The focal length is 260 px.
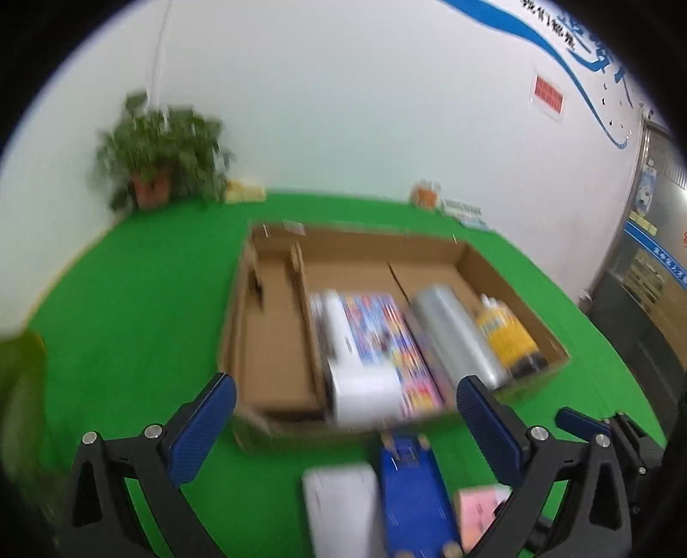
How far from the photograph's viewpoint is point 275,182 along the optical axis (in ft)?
2.810

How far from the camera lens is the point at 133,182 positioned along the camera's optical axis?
56.0 centimetres

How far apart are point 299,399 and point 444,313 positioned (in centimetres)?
19.6

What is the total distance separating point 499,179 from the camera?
95.3 cm

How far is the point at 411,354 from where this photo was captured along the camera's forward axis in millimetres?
296

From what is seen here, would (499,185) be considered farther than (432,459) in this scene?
Yes

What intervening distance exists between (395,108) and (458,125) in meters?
0.263

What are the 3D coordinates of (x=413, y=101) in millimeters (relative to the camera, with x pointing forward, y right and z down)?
(727, 243, -689)

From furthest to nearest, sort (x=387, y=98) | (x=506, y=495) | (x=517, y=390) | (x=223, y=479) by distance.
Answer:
(x=387, y=98) → (x=517, y=390) → (x=223, y=479) → (x=506, y=495)

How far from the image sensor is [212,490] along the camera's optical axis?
17.5cm

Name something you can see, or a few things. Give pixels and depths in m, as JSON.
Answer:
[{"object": "shallow cardboard box", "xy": [495, 280], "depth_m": 0.446}, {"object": "colourful box", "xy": [386, 330], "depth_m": 0.323}, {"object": "white hair dryer", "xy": [356, 368], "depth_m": 0.213}, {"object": "white box", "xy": [338, 506], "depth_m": 0.173}, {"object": "silver cylinder", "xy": [454, 338], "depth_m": 0.278}, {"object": "blue toy skateboard", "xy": [411, 493], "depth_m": 0.172}]

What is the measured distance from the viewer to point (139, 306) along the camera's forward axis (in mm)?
337

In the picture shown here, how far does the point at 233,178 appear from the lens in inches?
32.12

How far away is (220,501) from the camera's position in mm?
168

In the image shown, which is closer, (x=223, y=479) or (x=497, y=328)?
(x=223, y=479)

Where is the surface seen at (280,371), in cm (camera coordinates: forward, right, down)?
(23.5, -5.9, 6.9)

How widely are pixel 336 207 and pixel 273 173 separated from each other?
270 mm

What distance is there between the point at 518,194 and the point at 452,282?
36.03 inches
